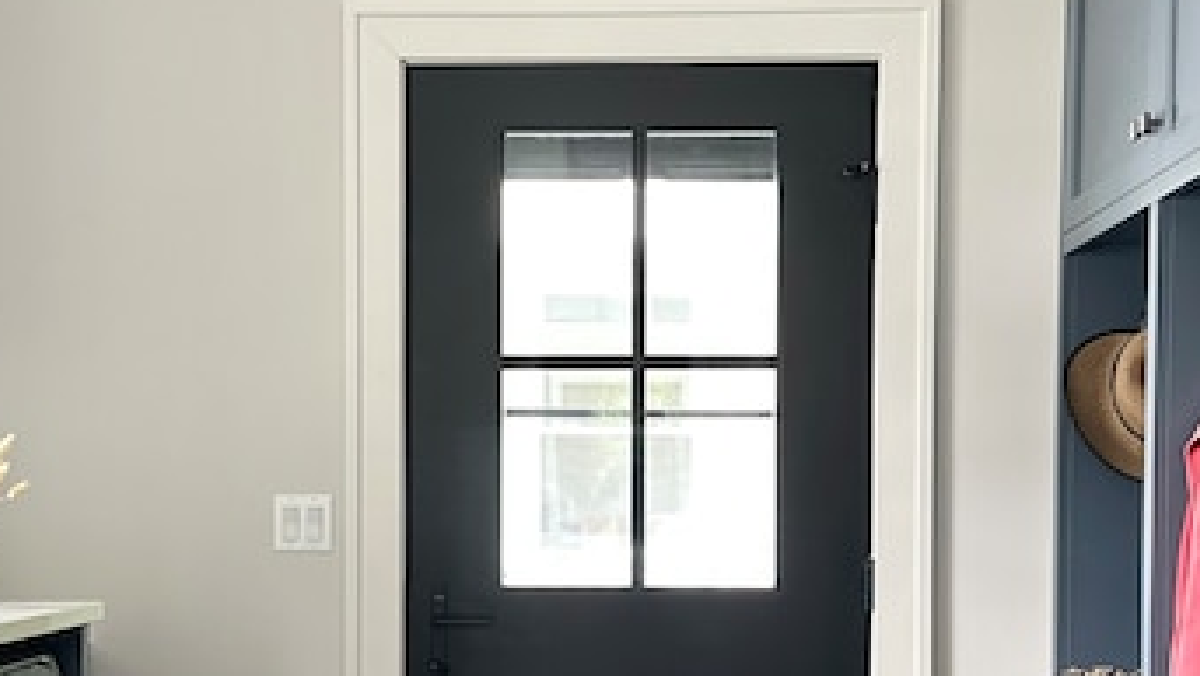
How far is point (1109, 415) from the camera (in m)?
3.389
